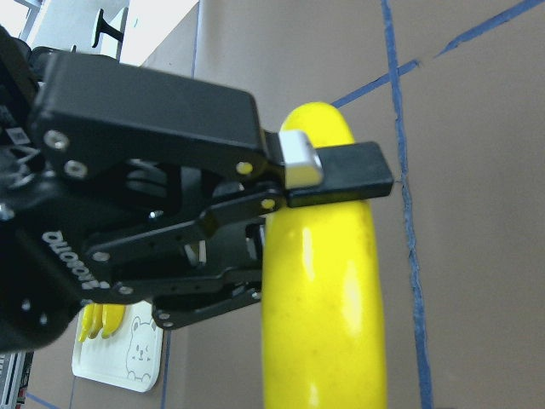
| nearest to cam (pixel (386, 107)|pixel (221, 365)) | Pixel (386, 107). |
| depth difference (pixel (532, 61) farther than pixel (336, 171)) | 16 centimeters. |
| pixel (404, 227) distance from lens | 33 centimeters. |
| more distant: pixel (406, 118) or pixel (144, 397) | Pixel (144, 397). |
